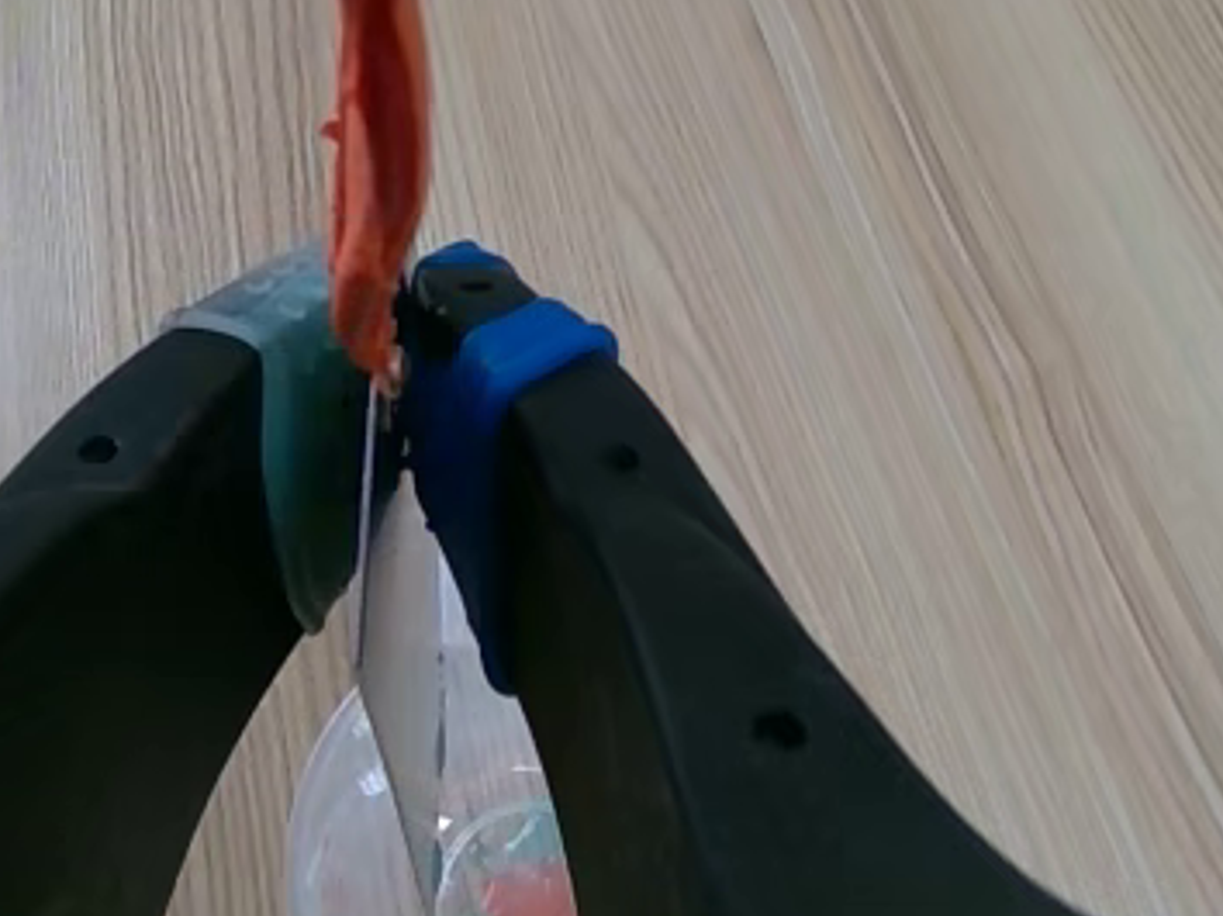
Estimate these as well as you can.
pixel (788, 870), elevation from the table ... 0.29 m.
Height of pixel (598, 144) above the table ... 0.00 m.
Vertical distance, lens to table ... 0.36 m.
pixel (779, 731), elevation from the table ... 0.28 m.
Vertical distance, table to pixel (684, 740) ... 0.29 m.
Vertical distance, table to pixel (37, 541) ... 0.28 m.
